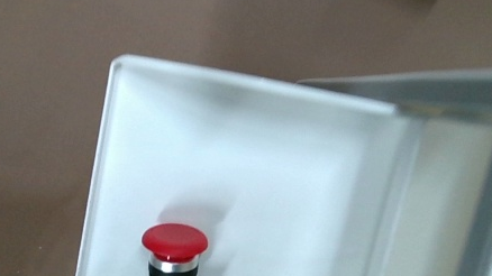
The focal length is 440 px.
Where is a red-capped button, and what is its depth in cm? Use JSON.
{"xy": [176, 244], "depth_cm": 24.1}
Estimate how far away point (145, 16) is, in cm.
39.6
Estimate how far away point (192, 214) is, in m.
0.270
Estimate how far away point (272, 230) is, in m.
0.271
